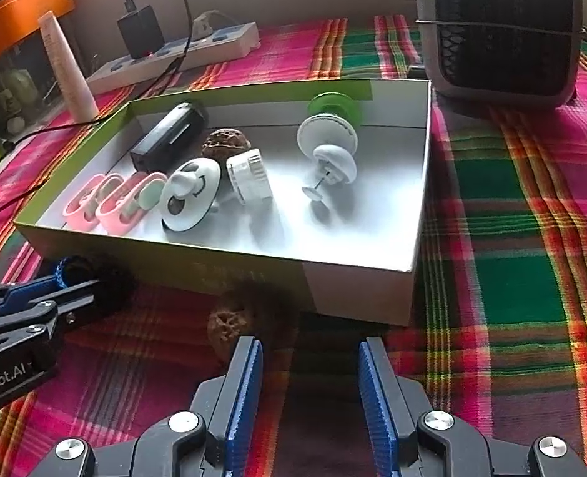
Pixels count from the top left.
**Give the pixel coordinates of a green-rimmed cardboard box. If something is missing from the image, reply 'null'.**
<360, 283>

**Quick one: depth of the spot at pixel <92, 318>?**
15.5 centimetres

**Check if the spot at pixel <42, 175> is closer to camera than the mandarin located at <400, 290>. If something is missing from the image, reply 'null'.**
null

**Which is closest to the camera between the spot at pixel <554, 327> and the spot at pixel <585, 213>?**
the spot at pixel <554, 327>

